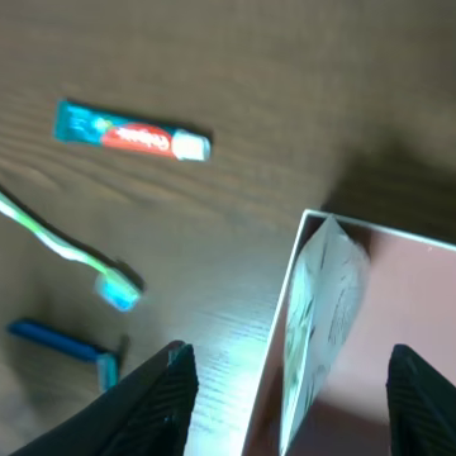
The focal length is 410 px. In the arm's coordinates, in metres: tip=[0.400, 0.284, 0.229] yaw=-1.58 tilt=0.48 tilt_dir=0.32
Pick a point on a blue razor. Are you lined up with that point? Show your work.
Blue razor: pixel (56, 341)
Going straight down, the gripper lands at: (337, 276)
Gap right in the picture ≈ -0.247 m
Gap up in the picture ≈ -0.063 m
Picture right, in the arm's axes = (cos(yaw), sin(yaw)) = (cos(-1.58), sin(-1.58)) = (-0.009, -1.000)
Picture up, in the arm's axes = (-sin(yaw), cos(yaw)) = (1.000, -0.009)
Move = gap right * picture right + gap up * picture up = -0.247 * (-0.009, -1.000) + (-0.063) * (1.000, -0.009) = (-0.061, 0.248) m
Target = tip + move = (0.400, 0.284) + (-0.061, 0.248) = (0.339, 0.532) m
Distance to move = sqrt((-0.061)^2 + 0.248^2) = 0.255 m
Lined up (within 0.02 m)? 0.255 >= 0.02, so no
